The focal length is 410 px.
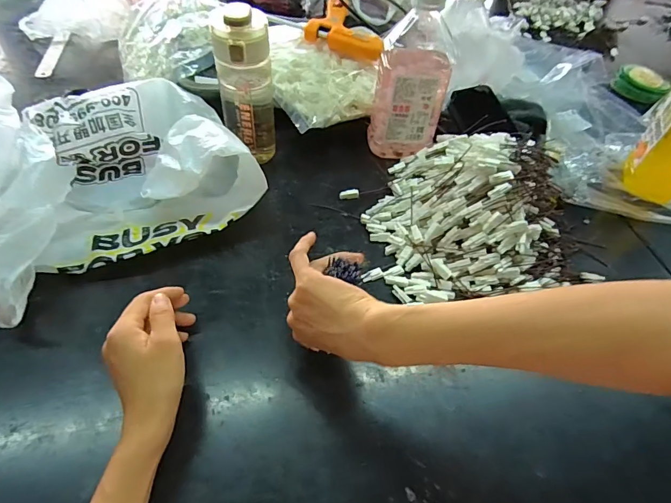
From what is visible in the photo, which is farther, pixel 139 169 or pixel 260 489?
pixel 139 169

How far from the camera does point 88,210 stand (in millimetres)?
485

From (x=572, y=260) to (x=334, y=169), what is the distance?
0.338 meters

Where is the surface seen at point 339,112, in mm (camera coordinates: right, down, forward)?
(6, -203, 598)

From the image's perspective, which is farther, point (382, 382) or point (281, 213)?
point (281, 213)

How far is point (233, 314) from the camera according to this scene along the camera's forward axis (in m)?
0.440

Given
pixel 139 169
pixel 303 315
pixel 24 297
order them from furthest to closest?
1. pixel 139 169
2. pixel 24 297
3. pixel 303 315

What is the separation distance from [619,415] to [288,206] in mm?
428

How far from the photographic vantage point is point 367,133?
2.094 feet

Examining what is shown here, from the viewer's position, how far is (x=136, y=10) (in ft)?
2.310

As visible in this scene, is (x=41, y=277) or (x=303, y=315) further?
(x=41, y=277)

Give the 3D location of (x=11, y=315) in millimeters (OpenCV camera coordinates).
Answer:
(-303, 59, 383)

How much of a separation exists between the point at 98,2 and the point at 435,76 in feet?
2.253

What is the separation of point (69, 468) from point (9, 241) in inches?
8.30

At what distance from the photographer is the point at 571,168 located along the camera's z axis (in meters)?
0.609

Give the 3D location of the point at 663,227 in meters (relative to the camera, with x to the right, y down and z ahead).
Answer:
(0.454, -0.034, 0.576)

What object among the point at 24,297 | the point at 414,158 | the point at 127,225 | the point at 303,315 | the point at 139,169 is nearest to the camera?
the point at 303,315

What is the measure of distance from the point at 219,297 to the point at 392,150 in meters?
0.343

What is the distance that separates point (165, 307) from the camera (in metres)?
0.367

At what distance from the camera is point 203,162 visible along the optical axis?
0.438 meters

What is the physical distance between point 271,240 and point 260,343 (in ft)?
0.459

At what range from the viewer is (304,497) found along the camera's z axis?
1.134ft

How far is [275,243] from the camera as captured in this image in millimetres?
505
